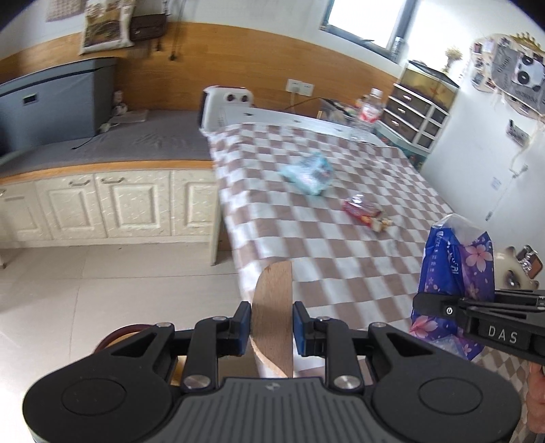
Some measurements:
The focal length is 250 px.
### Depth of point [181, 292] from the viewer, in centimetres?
The depth is 107.9 centimetres.

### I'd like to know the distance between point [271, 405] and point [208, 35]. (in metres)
Close to 1.498 metres.

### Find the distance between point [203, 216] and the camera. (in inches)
About 46.2 inches from the camera.

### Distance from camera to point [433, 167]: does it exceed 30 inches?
yes

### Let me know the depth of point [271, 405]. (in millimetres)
Roughly 52 millimetres from the viewpoint.

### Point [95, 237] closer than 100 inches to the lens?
yes

